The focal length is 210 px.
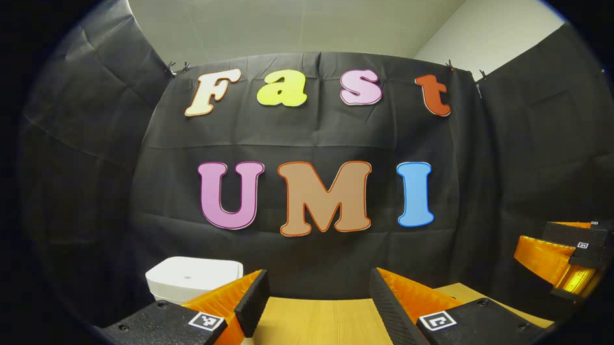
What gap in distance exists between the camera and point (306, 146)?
746 millimetres

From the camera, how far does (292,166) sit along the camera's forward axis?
69.3cm

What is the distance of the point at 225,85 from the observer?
86.8cm

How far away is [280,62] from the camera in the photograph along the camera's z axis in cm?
87.5

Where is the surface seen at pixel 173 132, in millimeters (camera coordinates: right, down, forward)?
(-652, -218, 826)

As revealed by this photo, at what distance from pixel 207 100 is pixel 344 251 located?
0.96m

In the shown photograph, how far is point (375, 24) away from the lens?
144.9 cm

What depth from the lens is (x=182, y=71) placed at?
0.97 m

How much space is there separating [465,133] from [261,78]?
0.95 m

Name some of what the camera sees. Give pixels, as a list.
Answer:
- wooden table (296, 334)
- white garbage bin (192, 275)

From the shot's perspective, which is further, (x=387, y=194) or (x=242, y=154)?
(x=242, y=154)

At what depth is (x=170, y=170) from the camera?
781mm

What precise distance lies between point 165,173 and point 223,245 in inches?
18.07

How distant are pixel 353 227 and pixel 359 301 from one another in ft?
1.16

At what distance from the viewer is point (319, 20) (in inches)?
58.74

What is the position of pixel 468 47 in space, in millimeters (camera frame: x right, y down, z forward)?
(1095, -1014, 811)

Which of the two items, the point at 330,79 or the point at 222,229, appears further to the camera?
the point at 330,79

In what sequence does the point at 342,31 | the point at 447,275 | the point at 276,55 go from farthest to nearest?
1. the point at 342,31
2. the point at 276,55
3. the point at 447,275
